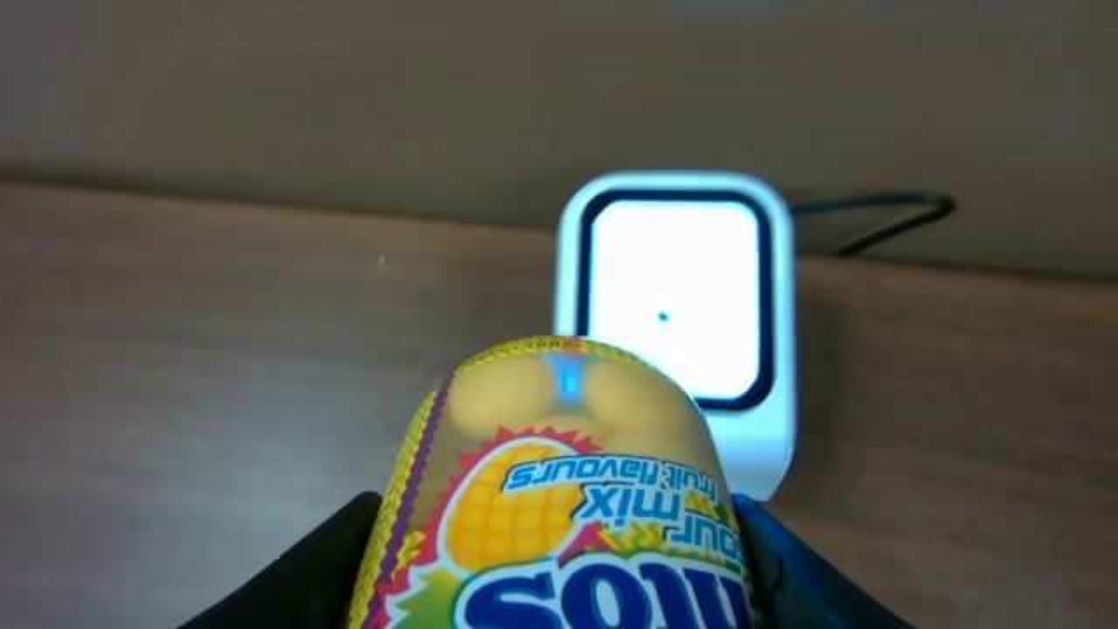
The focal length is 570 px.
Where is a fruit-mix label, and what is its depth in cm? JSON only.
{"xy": [556, 525], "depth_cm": 6.8}
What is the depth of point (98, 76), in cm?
31.0
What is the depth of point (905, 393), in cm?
26.7
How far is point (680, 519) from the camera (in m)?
0.072
